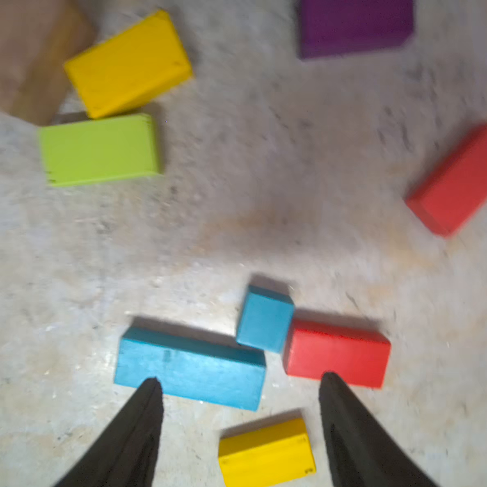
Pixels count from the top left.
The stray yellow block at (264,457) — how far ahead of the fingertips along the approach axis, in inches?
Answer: About 1.4 in
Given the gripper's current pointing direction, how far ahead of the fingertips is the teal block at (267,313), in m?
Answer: About 0.064 m
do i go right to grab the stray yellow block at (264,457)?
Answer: Yes
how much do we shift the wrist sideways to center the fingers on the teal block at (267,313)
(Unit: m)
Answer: Right 0.016 m
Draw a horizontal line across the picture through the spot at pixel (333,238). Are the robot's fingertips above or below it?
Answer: Below
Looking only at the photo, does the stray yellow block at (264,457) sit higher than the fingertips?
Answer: No
